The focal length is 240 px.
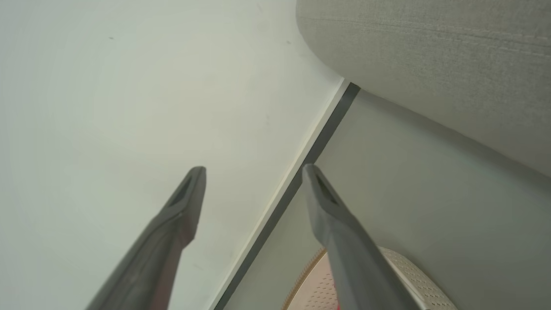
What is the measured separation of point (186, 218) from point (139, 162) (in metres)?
0.578

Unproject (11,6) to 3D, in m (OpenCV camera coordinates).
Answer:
(-0.455, -0.259, 0.375)

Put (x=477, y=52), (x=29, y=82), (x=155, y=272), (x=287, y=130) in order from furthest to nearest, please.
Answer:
(x=287, y=130)
(x=29, y=82)
(x=477, y=52)
(x=155, y=272)

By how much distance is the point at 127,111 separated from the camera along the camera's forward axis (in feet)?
1.695

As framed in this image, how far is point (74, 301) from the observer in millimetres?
711

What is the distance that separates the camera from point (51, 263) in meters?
0.623

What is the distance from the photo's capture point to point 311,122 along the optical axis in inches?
27.08

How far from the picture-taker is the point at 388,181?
1.746 ft

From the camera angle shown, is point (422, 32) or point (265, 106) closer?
point (422, 32)

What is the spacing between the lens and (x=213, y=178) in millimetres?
666

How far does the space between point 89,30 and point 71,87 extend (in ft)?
0.395

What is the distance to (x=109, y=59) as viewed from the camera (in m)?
0.463

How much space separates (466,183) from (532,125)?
0.297 metres

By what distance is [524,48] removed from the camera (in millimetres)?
147

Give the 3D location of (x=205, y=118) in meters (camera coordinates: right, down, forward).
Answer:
(-0.170, -0.089, 0.581)

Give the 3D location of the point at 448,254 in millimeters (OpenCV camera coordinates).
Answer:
(294, 169, 408)

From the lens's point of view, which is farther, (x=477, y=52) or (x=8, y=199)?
(x=8, y=199)

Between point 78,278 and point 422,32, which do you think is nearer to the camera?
point 422,32

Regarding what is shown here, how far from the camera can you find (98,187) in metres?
0.571

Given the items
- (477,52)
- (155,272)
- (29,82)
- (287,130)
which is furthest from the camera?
(287,130)

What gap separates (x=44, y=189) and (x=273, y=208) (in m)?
0.612

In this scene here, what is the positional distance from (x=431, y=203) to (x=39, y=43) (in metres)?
0.782

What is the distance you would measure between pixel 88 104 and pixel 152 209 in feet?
1.012
